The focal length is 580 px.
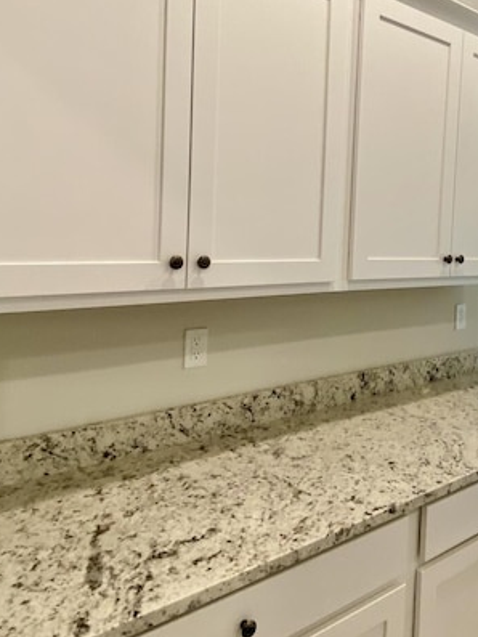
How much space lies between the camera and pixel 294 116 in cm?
142

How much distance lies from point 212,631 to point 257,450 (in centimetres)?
54

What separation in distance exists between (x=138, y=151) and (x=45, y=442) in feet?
2.29

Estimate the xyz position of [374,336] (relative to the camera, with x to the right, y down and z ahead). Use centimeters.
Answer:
(50, 5, 206)

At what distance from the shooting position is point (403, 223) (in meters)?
1.70

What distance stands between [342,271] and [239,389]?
0.46m

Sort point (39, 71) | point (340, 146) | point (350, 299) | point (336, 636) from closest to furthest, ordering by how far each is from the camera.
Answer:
point (39, 71) < point (336, 636) < point (340, 146) < point (350, 299)

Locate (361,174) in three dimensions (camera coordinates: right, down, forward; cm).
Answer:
(35, -42, 158)

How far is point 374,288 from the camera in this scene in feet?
5.52

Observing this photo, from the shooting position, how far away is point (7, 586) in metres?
1.07

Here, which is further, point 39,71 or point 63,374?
point 63,374

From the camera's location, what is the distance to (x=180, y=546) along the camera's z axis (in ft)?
3.83

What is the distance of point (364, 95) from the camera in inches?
60.4

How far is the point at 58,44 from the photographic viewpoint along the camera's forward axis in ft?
3.61

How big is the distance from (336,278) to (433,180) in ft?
1.65

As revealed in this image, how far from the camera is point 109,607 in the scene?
1008 mm

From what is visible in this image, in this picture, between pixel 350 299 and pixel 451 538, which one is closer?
pixel 451 538

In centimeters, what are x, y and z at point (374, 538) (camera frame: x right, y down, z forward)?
(31, 47, 131)

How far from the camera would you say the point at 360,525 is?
1.24 metres

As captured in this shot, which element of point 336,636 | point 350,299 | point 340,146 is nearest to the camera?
point 336,636

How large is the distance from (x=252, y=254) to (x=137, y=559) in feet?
2.23

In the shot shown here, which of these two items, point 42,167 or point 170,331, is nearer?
point 42,167

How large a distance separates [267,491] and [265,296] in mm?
487
